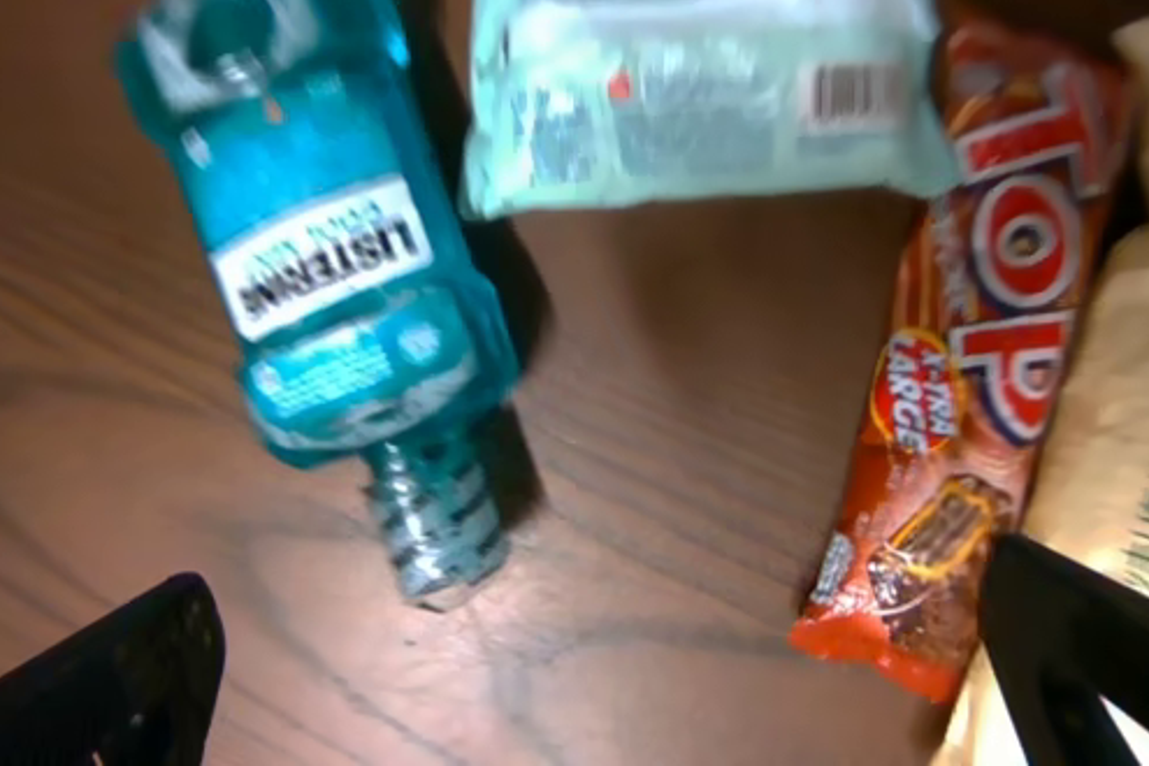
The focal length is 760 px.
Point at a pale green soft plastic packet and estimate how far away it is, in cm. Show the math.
Position in the image: (699, 66)
Endpoints: (472, 74), (927, 74)
Size in pixels = 927 - 472 = 455 px
Physical size: about 11.8 cm
Depth = focal length * physical size / size in pixels = 760 * 11.8 / 455 = 19.7 cm
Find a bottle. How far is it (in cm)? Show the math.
Position in the image: (261, 59)
Endpoints: (232, 322), (461, 234)
Size in pixels = sqrt((461 - 232)^2 + (322 - 234)^2) = 245 px
Physical size: about 6.5 cm
Depth = focal length * physical size / size in pixels = 760 * 6.5 / 245 = 20.2 cm
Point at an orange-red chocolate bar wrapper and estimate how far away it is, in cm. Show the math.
Position in the image: (996, 256)
Endpoints: (884, 672), (1050, 43)
Size in pixels = sqrt((1050 - 884)^2 + (672 - 43)^2) = 651 px
Physical size: about 16.4 cm
Depth = focal length * physical size / size in pixels = 760 * 16.4 / 651 = 19.1 cm
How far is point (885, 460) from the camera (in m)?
0.193
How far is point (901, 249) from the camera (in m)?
0.202
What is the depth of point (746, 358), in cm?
20.9
